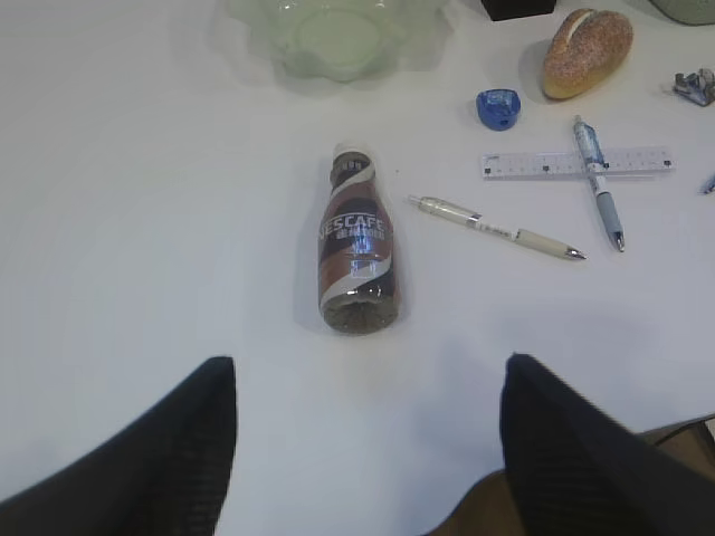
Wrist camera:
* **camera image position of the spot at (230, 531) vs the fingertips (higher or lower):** lower
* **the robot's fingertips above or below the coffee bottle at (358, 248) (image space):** below
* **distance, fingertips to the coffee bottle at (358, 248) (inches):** 10
